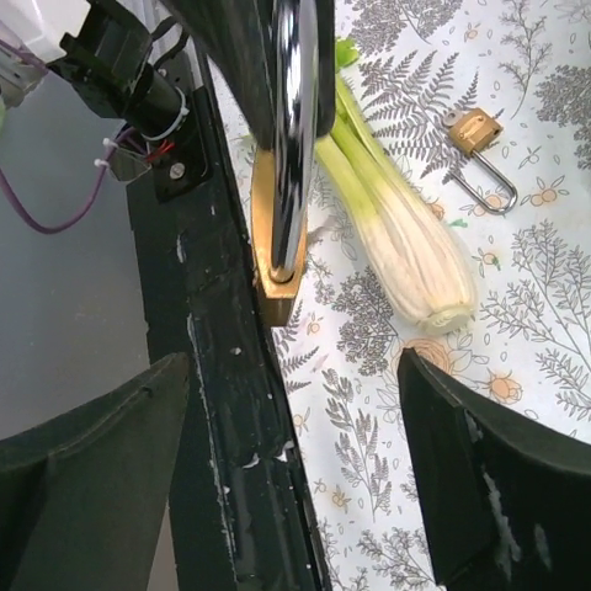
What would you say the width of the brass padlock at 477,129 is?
3 centimeters

